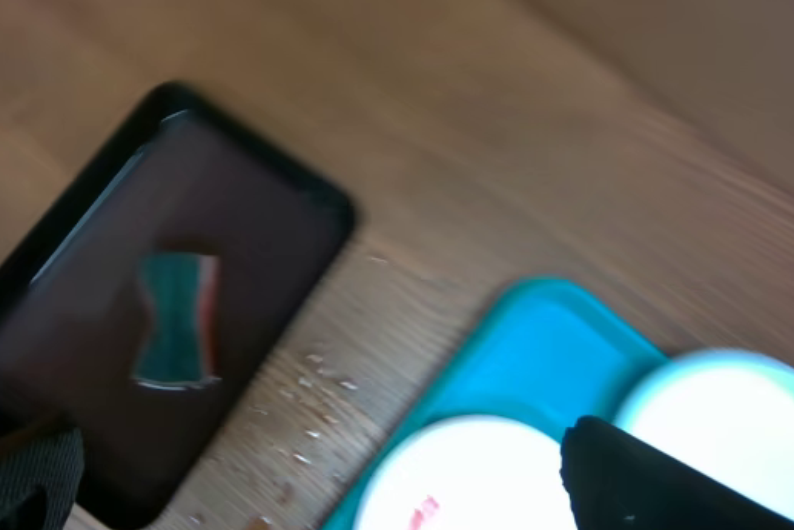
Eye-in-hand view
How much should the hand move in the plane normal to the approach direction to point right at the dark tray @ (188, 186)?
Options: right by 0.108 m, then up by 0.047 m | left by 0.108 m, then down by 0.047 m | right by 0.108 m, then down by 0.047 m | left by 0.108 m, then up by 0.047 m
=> left by 0.108 m, then down by 0.047 m
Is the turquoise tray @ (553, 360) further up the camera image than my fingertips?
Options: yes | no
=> yes
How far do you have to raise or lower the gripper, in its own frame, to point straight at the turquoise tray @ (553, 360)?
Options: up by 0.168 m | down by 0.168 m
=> down by 0.168 m
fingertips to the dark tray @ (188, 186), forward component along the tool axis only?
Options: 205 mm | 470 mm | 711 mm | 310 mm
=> 310 mm
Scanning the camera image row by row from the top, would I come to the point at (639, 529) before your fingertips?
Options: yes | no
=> no
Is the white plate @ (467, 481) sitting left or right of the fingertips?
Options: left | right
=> right
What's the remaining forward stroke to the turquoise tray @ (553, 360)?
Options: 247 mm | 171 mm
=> 247 mm
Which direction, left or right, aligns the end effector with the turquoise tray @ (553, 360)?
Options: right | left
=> right
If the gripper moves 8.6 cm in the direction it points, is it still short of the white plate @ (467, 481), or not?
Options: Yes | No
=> Yes
